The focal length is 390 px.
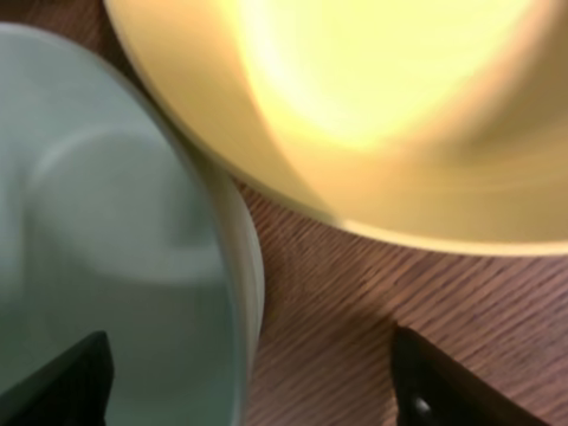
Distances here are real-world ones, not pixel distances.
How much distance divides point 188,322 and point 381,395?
58 mm

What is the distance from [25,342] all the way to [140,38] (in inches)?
4.48

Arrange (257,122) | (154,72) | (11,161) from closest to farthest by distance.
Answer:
(154,72), (257,122), (11,161)

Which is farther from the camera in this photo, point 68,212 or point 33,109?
point 68,212

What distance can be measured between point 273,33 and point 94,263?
3.53 inches

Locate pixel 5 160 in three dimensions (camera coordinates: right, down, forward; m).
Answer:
(-0.084, -0.016, 0.107)

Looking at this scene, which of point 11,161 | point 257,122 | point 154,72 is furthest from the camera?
point 11,161

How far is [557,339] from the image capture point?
94mm

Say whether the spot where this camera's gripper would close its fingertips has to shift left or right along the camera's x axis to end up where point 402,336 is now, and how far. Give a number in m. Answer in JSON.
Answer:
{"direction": "right", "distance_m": 0.038}

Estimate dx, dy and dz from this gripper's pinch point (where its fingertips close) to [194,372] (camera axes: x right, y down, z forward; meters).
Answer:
(-0.017, 0.015, 0.022)

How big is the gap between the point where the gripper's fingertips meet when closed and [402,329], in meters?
0.039

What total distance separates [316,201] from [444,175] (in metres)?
0.040

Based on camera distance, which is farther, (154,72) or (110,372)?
(110,372)

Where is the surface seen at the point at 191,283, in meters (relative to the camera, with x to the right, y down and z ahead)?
(-0.028, 0.021, 0.114)

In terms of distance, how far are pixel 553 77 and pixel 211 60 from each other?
0.074 m

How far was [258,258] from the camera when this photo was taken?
0.353 ft

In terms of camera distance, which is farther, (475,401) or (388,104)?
(388,104)

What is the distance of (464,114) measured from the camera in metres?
0.094

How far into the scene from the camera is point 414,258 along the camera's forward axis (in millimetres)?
100

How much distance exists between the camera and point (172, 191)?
0.111 metres

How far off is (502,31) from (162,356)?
0.415 feet

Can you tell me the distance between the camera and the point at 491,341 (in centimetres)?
9.8

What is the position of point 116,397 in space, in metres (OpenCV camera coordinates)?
(-0.056, 0.062, 0.123)

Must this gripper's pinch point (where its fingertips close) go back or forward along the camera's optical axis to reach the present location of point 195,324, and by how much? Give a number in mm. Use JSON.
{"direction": "forward", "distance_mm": 21}

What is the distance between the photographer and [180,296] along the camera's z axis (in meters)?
0.115

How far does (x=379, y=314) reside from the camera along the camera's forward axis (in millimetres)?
104

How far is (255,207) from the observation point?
0.360 ft
